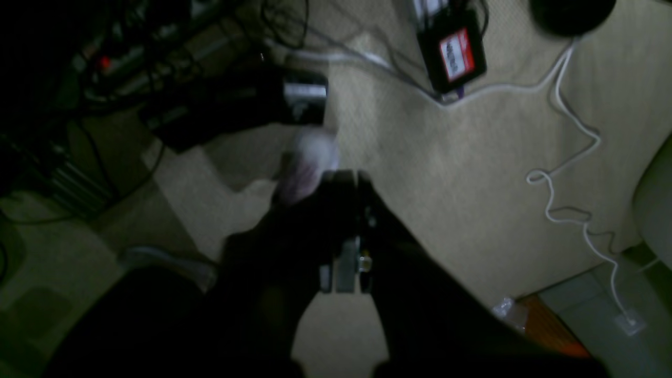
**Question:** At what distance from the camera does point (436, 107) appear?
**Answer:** 319 millimetres

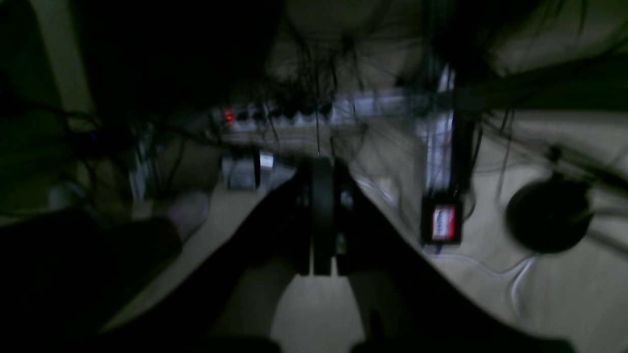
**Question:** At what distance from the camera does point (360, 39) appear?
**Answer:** 401 millimetres

